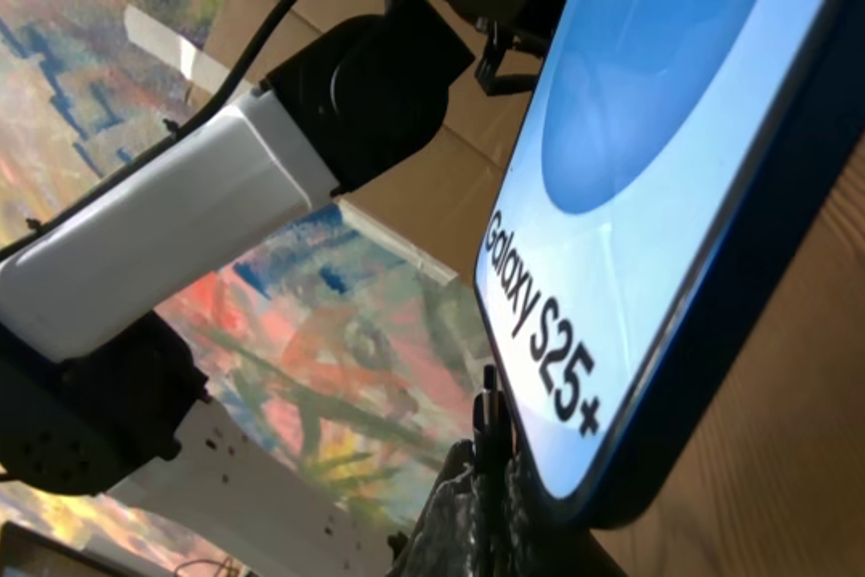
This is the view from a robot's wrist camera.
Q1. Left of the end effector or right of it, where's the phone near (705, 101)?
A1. right

